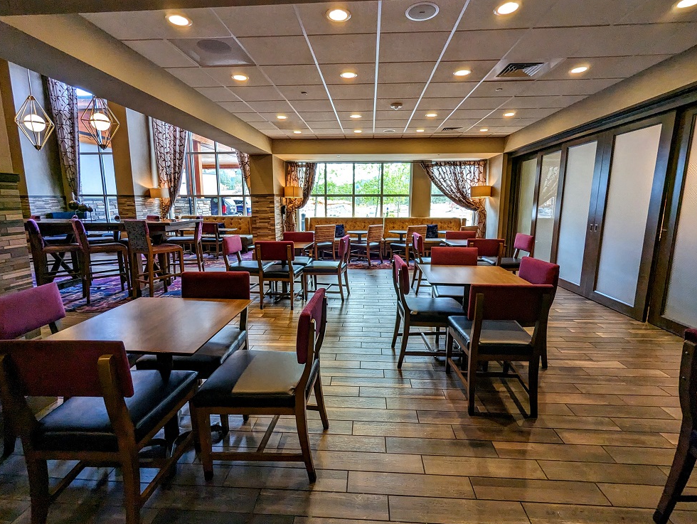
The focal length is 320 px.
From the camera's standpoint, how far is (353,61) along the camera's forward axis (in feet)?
11.0

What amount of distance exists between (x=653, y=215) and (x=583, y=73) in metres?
1.77

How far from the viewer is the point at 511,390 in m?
2.38

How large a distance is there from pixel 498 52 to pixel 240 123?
439 cm

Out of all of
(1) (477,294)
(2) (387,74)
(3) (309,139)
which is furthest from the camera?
(3) (309,139)

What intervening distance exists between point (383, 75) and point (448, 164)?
19.1 feet

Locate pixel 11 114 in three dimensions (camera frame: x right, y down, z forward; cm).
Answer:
(-783, -342, 738)

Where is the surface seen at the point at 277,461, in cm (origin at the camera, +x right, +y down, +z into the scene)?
(-33, 93, 150)

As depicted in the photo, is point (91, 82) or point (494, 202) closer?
point (91, 82)

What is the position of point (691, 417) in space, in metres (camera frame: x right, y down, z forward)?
(1.32, 0.60, 1.25)

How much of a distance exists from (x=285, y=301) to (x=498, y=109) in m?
4.38

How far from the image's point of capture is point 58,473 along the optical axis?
163 cm

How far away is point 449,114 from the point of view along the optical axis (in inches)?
208

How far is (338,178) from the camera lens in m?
9.68

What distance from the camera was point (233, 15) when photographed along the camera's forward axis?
249cm

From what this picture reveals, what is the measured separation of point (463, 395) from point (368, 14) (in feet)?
9.74

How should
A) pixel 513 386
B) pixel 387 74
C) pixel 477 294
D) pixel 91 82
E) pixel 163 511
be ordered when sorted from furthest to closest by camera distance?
pixel 387 74 > pixel 91 82 > pixel 513 386 > pixel 477 294 > pixel 163 511

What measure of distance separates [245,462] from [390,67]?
3.80 m

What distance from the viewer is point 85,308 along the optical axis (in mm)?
4086

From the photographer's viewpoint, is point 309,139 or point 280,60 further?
point 309,139

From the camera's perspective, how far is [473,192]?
7625 mm

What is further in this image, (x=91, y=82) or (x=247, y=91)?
(x=247, y=91)

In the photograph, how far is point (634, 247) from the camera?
3889mm
